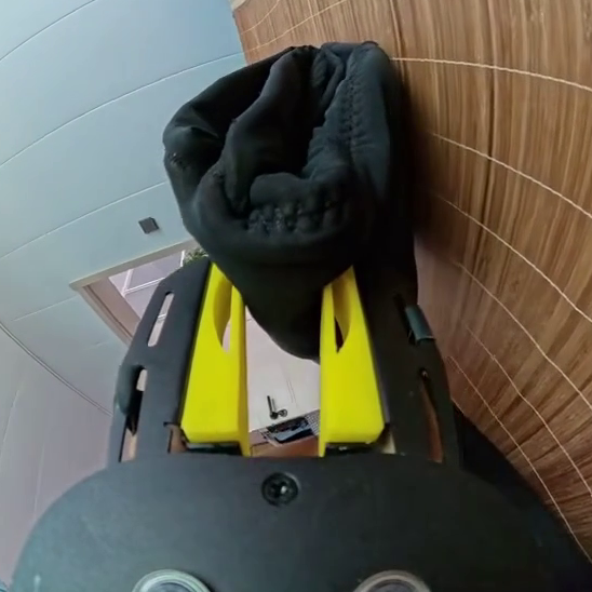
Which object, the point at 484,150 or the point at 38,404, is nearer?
the point at 484,150

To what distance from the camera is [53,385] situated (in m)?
2.377

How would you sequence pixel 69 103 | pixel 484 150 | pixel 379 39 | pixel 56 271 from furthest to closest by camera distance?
pixel 56 271
pixel 69 103
pixel 379 39
pixel 484 150

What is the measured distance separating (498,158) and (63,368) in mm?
3405

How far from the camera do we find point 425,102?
20.6 centimetres

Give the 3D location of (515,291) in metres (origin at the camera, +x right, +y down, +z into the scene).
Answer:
(0.170, 0.001, 0.198)

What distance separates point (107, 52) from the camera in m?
1.016

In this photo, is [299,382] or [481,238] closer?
[481,238]

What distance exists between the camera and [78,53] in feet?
3.155

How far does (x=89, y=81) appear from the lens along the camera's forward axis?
1079mm

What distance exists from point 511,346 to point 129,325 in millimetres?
2816

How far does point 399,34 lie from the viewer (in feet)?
0.608

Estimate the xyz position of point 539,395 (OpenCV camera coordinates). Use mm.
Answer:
(203, 90, 200)

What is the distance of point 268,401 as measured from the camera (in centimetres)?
216.9

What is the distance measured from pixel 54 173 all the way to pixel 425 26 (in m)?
1.971

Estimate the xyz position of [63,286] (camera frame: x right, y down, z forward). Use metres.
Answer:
(-1.718, -0.023, 1.841)

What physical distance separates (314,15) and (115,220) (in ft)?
5.853

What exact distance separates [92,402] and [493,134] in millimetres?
3899

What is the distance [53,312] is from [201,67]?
2.119 meters

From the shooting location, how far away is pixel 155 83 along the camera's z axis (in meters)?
1.203

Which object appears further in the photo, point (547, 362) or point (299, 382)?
point (299, 382)

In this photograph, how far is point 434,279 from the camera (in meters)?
0.320

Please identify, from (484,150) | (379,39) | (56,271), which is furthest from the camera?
(56,271)
